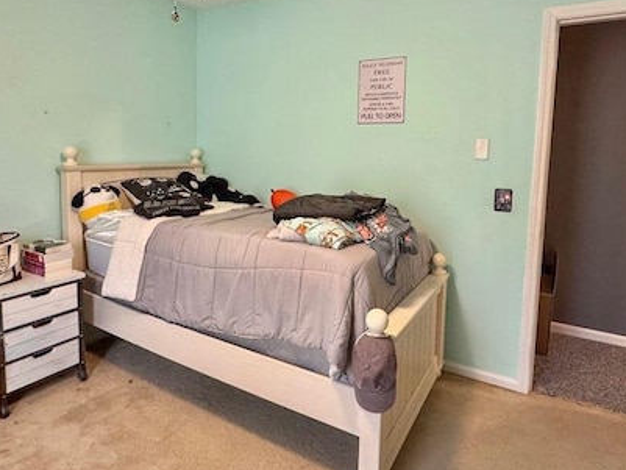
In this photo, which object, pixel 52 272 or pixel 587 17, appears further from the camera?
pixel 52 272

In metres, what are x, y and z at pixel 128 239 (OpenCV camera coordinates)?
(-0.94, 0.01, 2.27)

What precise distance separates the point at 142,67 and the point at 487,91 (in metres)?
2.23

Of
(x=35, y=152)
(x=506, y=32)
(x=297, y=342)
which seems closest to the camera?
(x=297, y=342)

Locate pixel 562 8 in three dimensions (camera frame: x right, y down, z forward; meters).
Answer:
(1.22, -1.10, 1.91)

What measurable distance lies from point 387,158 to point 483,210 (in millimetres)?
629

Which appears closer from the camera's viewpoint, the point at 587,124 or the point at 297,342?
the point at 297,342

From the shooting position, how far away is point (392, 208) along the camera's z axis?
7.62ft

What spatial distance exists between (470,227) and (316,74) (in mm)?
1370

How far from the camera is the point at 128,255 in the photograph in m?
2.26

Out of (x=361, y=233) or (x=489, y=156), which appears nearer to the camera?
(x=361, y=233)

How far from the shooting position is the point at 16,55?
2255 mm

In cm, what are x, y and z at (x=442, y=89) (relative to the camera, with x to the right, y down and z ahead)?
(73, -82, 229)

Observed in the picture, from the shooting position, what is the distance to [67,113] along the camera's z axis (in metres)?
2.53

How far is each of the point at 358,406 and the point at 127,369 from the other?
1.57 m

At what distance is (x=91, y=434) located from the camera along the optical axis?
206 cm

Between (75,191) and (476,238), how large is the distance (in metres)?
2.34

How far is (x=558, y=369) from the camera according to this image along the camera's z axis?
2.60 meters

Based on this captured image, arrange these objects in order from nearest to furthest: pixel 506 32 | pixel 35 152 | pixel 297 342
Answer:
1. pixel 297 342
2. pixel 506 32
3. pixel 35 152

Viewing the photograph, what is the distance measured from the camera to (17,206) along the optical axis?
2.43 m

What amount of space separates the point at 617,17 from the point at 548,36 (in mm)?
296

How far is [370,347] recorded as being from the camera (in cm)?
149

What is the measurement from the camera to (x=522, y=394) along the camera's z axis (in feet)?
7.72
